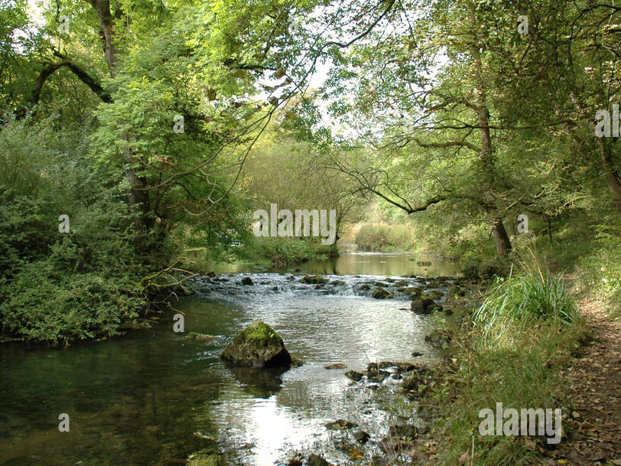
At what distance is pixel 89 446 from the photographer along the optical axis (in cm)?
586

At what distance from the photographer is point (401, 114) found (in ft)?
47.4

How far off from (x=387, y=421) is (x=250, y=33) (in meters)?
5.07

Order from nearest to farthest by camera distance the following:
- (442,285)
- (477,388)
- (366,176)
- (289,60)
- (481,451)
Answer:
(289,60), (481,451), (477,388), (366,176), (442,285)

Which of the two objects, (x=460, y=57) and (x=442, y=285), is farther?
(x=442, y=285)

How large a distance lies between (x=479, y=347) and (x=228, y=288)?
1481 centimetres

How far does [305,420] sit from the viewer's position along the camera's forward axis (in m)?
6.75

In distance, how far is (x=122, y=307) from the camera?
12.2 metres

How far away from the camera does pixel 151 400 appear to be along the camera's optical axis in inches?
298

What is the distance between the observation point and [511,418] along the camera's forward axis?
4884mm

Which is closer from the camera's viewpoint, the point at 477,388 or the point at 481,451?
the point at 481,451

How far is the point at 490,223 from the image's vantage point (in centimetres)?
1719

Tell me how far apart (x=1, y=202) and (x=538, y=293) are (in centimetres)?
1242

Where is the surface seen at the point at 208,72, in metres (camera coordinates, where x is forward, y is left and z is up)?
(11.97, 2.43, 3.77)

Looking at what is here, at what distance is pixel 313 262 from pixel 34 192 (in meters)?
22.6

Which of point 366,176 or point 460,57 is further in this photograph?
point 366,176

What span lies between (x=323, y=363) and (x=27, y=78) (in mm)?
16407

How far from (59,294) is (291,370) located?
6.13 m

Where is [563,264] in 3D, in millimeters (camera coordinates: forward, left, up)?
(17055, -8460, -1085)

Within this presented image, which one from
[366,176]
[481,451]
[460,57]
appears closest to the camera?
[481,451]

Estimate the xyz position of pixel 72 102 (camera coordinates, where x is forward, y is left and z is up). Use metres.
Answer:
(20.07, 9.58, 5.18)

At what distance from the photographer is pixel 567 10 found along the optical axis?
7.87m

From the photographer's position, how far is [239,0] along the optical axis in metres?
5.88
